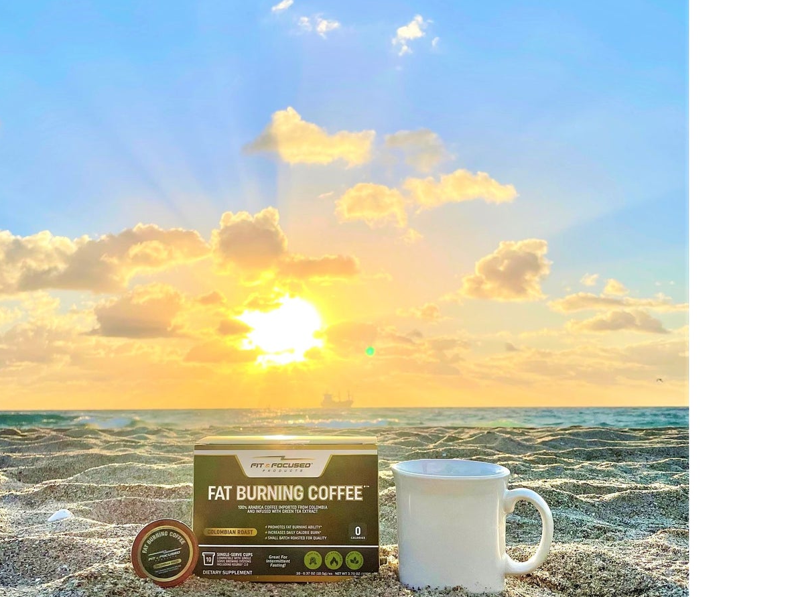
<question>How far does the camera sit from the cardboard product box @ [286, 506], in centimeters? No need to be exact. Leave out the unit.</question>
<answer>71</answer>
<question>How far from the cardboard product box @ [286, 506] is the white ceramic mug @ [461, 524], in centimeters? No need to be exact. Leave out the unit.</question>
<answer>13</answer>
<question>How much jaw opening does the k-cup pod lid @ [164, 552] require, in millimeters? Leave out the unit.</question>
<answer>50</answer>
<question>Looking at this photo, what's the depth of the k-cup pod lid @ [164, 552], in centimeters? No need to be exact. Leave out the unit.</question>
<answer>69</answer>
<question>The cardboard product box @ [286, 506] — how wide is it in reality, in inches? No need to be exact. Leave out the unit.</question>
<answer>5</answer>
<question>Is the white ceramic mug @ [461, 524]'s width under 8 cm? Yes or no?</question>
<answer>No</answer>
